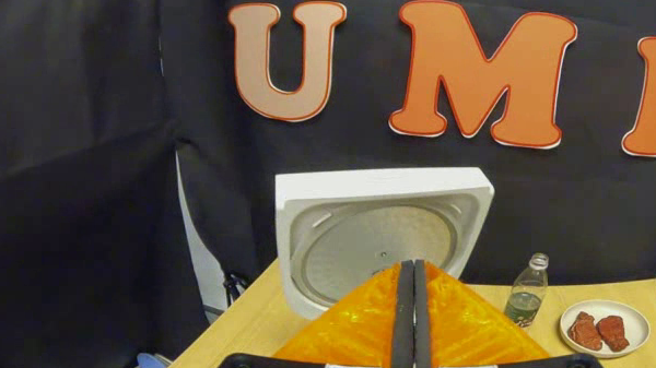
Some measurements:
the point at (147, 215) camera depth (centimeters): 89.4
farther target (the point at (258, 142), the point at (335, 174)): point at (258, 142)
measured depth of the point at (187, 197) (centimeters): 103.3
